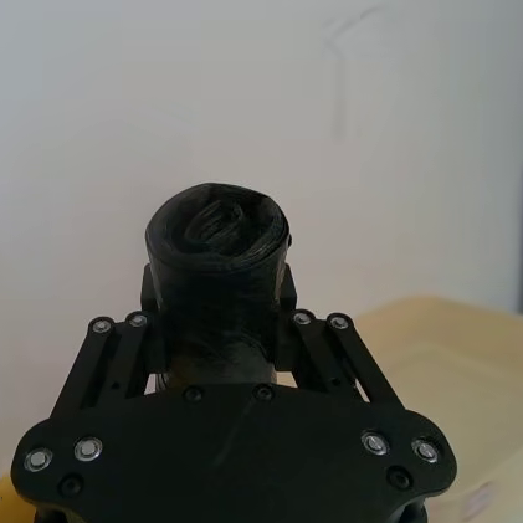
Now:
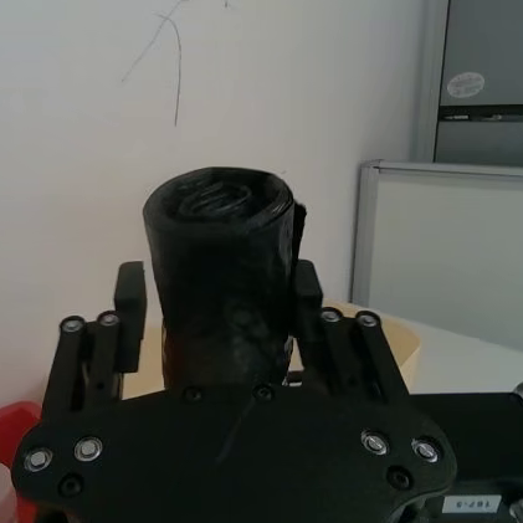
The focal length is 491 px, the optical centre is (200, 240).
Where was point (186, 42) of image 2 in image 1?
[343, 68]
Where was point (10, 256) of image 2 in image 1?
hidden
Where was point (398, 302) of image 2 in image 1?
out of view
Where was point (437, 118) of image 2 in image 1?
out of view
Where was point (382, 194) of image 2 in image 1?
out of view
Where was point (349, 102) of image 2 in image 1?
[515, 100]
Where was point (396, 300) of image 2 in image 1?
out of view
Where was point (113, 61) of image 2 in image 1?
[278, 96]
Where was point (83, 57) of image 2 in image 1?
[253, 97]
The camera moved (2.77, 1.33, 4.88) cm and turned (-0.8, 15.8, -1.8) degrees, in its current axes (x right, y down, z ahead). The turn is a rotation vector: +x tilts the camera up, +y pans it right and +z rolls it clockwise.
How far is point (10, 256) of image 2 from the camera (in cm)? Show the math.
Same point in image 1: hidden, so can't triangulate
Depth by eye: about 42.7 cm
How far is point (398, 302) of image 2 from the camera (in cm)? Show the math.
Same point in image 1: out of view, so can't triangulate
Depth by eye: about 101.4 cm
